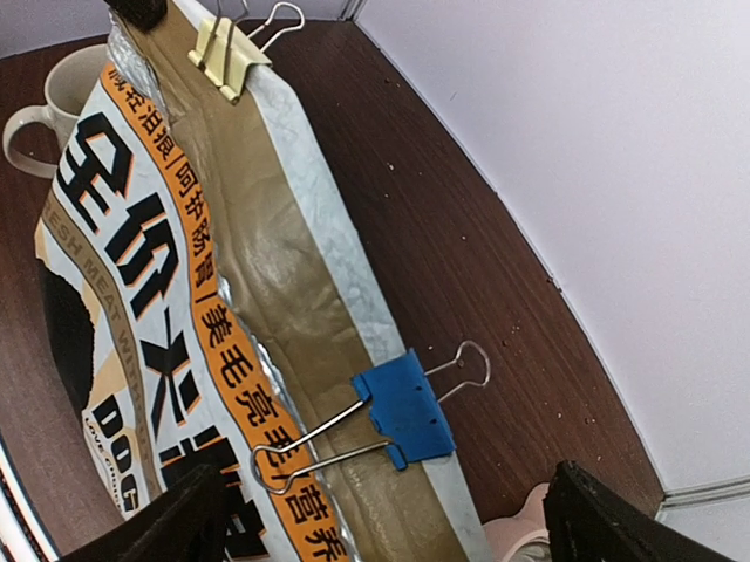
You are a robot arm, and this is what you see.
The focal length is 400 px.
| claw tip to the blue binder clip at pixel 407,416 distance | 25 mm |
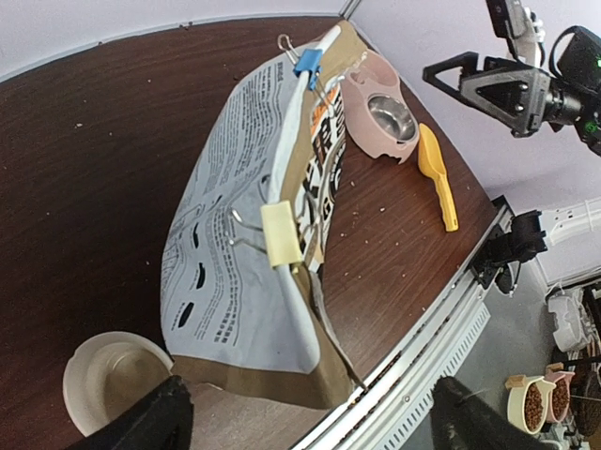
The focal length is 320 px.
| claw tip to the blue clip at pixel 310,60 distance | 173 mm |
